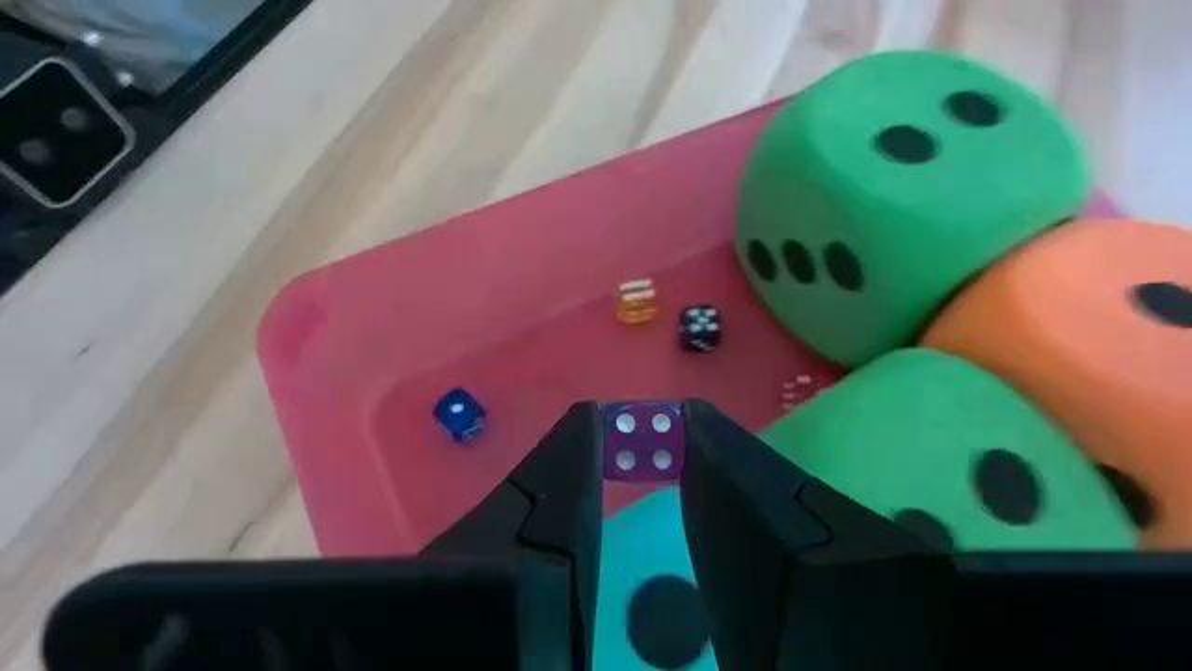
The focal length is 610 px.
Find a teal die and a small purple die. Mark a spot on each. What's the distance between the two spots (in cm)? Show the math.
Teal die: at (634, 606), depth ≈ 11.9 cm
Small purple die: at (647, 442), depth ≈ 10.0 cm
Gap across the image ≈ 3.6 cm
Depth gap = 11.9 − 10.0 = 1.9 cm
Distance = √(gap across the image² + depth gap²) = √(3.6² + 1.9²) = 4.1 cm
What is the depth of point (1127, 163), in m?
0.30
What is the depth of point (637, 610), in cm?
11.8
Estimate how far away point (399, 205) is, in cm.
25.5
